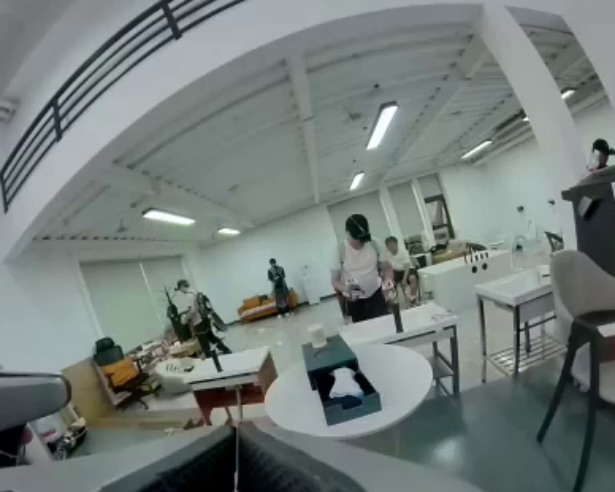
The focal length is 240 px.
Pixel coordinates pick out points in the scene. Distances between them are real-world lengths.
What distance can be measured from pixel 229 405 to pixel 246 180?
12.173ft

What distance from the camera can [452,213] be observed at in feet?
22.792

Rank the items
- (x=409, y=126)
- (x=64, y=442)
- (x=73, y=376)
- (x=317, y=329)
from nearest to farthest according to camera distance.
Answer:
1. (x=317, y=329)
2. (x=64, y=442)
3. (x=73, y=376)
4. (x=409, y=126)

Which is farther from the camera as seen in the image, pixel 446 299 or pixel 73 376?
pixel 446 299

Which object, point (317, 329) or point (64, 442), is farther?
point (64, 442)

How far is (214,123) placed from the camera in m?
2.484

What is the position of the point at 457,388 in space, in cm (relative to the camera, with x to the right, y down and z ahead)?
(107.3, 86.5, 141.6)

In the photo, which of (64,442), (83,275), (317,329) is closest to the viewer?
(317,329)

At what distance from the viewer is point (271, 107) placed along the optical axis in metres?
2.653

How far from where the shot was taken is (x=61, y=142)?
61.93 inches

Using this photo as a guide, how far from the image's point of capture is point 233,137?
9.537 ft

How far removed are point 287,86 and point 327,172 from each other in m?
3.227

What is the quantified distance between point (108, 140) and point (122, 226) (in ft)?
6.088

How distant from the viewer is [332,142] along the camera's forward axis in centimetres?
418.6

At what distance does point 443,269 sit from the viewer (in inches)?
160.90

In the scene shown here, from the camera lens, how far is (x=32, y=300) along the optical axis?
1969 mm

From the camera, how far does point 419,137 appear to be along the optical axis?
454.2 centimetres

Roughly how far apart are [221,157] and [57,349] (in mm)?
3754

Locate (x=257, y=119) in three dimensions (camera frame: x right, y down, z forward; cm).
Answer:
(-51.0, -149.5, 278.4)

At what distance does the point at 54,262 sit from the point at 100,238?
3.752 feet

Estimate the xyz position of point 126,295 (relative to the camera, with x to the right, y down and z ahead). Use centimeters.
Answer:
(-371.8, 88.7, 401.1)

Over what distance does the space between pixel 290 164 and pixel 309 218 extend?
2.528 metres

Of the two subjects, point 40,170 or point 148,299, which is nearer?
point 40,170
